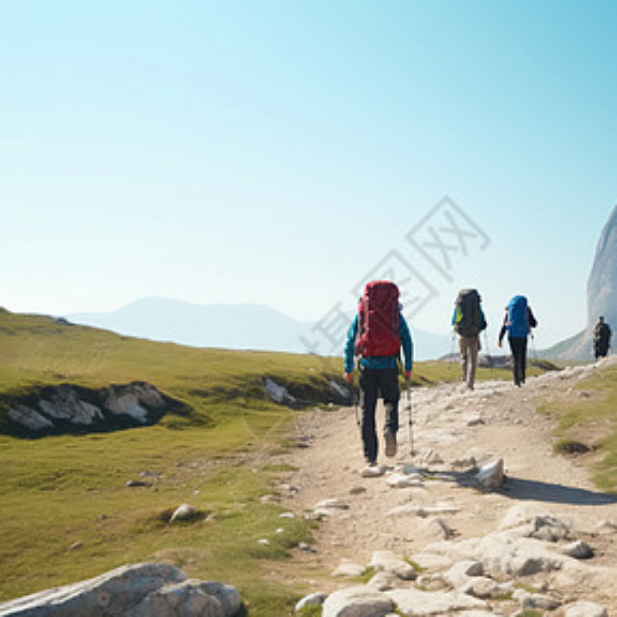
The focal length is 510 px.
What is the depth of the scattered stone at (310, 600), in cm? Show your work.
Endpoints: (295, 606), (326, 595)
Physical size ≈ 41.9 cm
Apparent size = √((326 − 295)² + (606 − 595)²) = 33 px
Depth = focal length × physical size ÷ apparent size = 510 × 41.9 ÷ 33 = 647.5 cm
